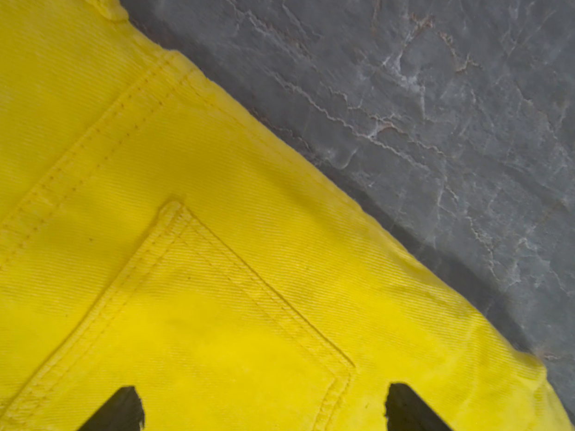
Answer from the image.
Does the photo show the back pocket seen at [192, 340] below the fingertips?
no

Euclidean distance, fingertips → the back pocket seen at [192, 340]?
5.4 centimetres

